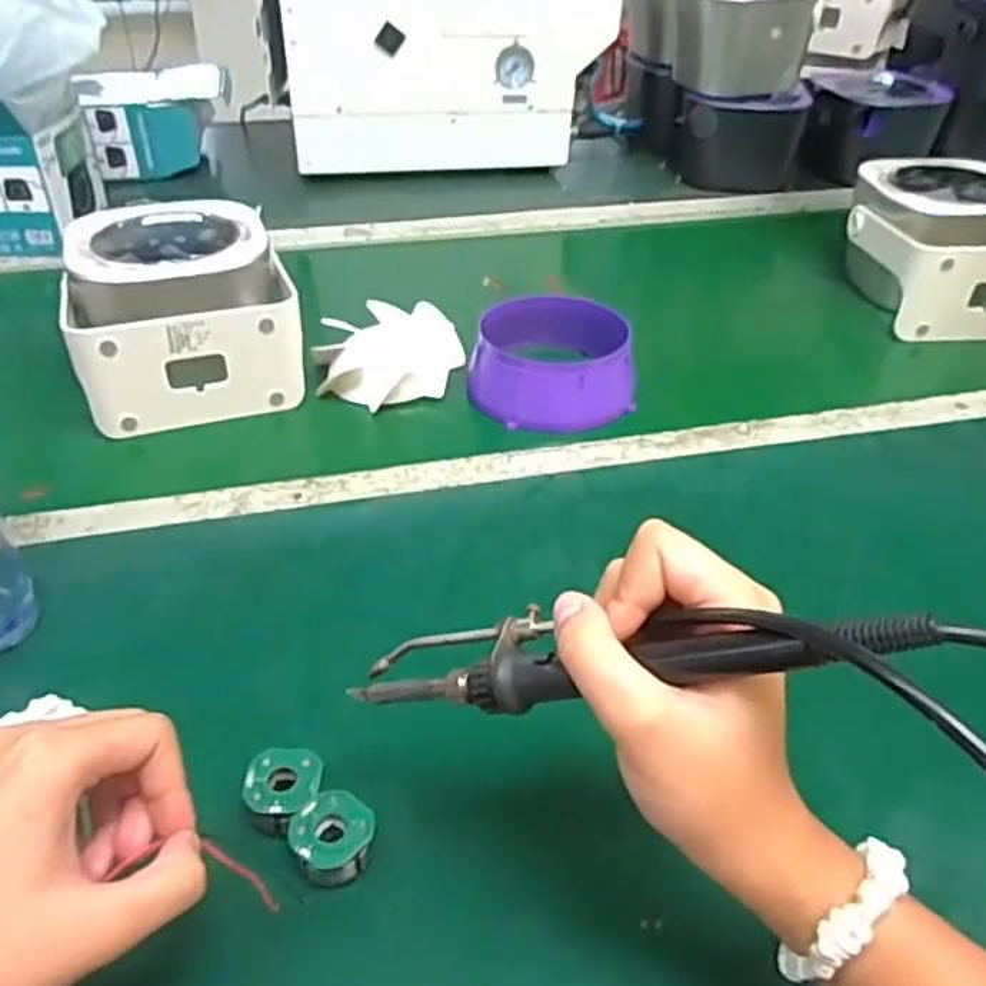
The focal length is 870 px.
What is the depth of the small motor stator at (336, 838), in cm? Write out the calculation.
Edge pixels: (332, 789), (332, 887)
True size across the view ≈ 3.9 cm
Apparent size = 887 - 789 = 98 px
Depth = focal length * true size / apparent size = 870 * 3.9 / 98 = 34.6 cm
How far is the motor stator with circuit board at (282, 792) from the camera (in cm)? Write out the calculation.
Edge pixels: (282, 748), (282, 837)
True size across the view ≈ 3.7 cm
Apparent size = 837 - 748 = 89 px
Depth = focal length * true size / apparent size = 870 * 3.7 / 89 = 36.2 cm
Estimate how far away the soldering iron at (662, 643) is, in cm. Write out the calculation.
Edge pixels: (346, 692), (937, 624)
True size across the view ≈ 19.2 cm
Apparent size = sqrt((937 - 346)^2 + (692 - 624)^2) = 595 px
Depth = focal length * true size / apparent size = 870 * 19.2 / 595 = 28.1 cm
